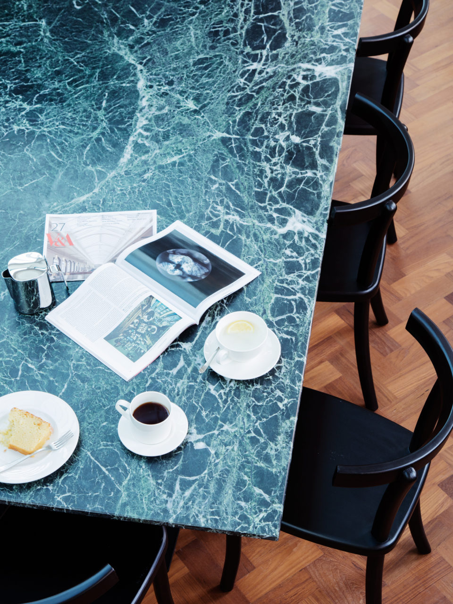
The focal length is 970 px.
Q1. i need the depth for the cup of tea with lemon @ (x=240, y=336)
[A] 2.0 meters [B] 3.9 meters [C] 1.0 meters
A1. [A] 2.0 meters

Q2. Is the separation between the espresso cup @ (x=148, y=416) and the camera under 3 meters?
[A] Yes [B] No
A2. [A] Yes

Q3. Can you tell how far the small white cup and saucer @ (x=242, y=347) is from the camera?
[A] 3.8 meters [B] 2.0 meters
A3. [B] 2.0 meters

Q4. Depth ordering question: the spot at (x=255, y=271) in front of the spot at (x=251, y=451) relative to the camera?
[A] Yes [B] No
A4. [B] No

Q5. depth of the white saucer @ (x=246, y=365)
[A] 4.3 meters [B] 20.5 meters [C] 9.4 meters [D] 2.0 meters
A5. [D] 2.0 meters

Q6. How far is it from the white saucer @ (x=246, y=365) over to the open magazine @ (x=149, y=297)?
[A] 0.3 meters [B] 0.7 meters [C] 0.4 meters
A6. [A] 0.3 meters

